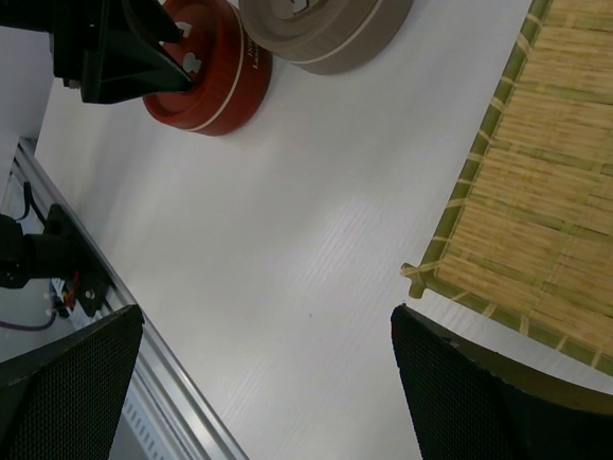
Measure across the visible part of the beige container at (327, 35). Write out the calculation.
Real span ≈ 10.0 cm
Opposite edges: (251, 36), (393, 36)
Span in the image = 393 − 251 = 142 px
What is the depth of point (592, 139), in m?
0.219
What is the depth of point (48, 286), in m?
0.663
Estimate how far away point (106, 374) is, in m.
0.119
